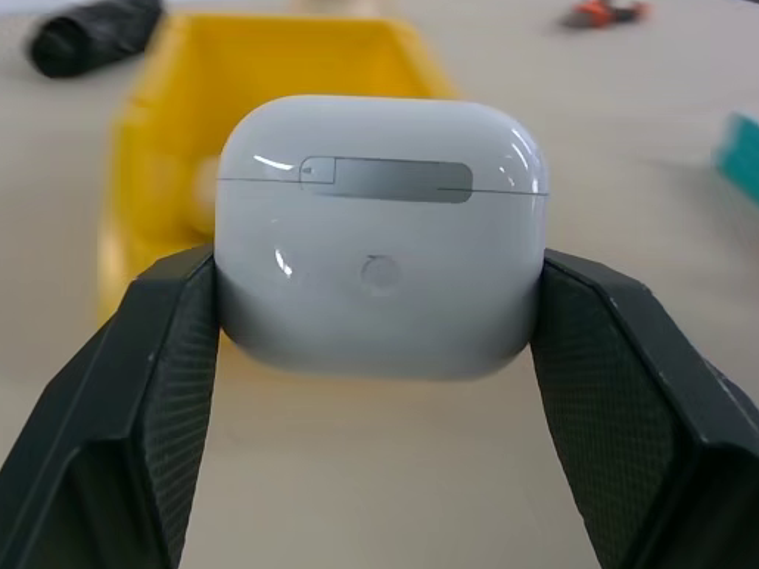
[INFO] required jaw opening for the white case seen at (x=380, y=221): 5.0 cm.
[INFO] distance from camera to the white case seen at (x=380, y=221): 8.7 cm.
